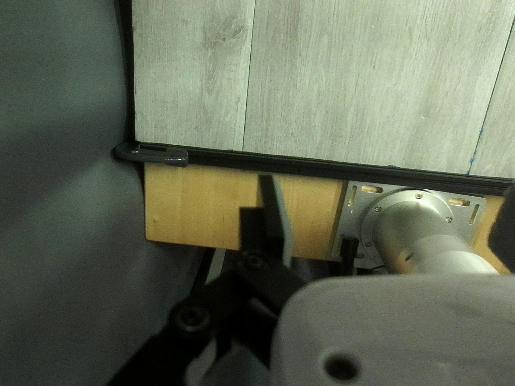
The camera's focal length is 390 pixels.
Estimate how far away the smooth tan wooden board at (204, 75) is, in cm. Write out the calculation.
Physical size ≈ 15.3 cm
Edge pixels: (135, 75), (247, 75)
Apparent size = 247 - 135 = 112 px
Distance from the camera = focal length · physical size / apparent size = 390 · 15.3 / 112 = 53.3 cm
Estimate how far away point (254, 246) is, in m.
0.116
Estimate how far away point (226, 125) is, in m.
0.534
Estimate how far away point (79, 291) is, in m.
0.428
